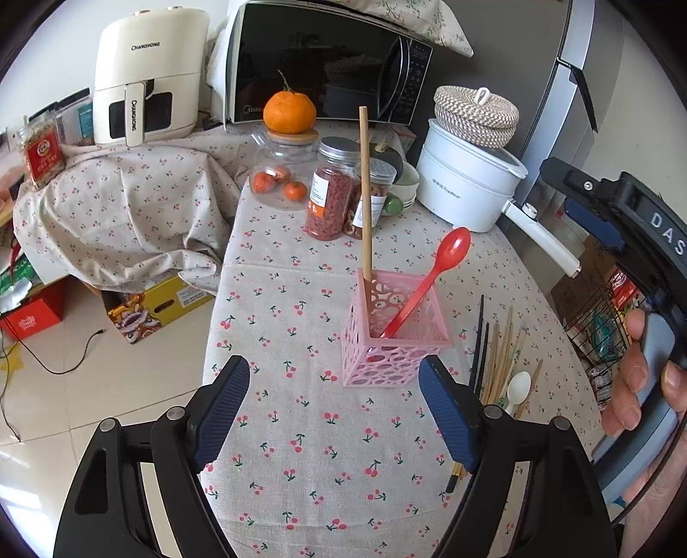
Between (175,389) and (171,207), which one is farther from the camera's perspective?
(175,389)

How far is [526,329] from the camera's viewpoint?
0.361 meters

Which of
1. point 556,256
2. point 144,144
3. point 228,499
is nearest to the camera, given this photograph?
point 228,499

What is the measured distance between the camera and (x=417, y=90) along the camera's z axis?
0.499m

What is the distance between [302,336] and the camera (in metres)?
0.291

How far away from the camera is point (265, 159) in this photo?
1.259ft

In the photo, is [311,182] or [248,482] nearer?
[248,482]

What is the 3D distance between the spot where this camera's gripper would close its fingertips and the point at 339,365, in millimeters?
153

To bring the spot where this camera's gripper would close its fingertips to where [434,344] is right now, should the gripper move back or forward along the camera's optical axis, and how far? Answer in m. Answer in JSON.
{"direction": "forward", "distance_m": 0.064}

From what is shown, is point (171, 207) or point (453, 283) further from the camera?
point (171, 207)

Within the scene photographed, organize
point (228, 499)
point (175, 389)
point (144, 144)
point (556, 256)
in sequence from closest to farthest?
point (228, 499)
point (144, 144)
point (556, 256)
point (175, 389)

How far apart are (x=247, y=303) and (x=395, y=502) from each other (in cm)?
27.2

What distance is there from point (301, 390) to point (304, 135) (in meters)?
0.362

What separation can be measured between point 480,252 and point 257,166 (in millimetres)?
453

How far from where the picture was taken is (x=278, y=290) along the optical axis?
0.323 meters

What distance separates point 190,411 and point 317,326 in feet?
0.763

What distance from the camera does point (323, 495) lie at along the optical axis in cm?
18.3

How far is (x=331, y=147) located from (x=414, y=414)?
0.325 m

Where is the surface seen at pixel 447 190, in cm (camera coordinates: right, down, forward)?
(21.6, -19.1, 45.2)

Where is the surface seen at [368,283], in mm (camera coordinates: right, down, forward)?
(29, -5, 232)

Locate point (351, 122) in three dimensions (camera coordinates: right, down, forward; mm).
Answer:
(39, -417, 562)

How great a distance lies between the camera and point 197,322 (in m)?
0.605

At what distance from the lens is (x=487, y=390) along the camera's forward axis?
276 millimetres

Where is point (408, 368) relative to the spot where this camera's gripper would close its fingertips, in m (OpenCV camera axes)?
(0.068, 0.039, 0.101)

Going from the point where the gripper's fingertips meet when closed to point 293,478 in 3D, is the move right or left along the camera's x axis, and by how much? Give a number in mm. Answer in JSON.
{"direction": "left", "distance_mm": 37}

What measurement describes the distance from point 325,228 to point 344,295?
0.111 m

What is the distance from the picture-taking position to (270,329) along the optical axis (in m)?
0.288
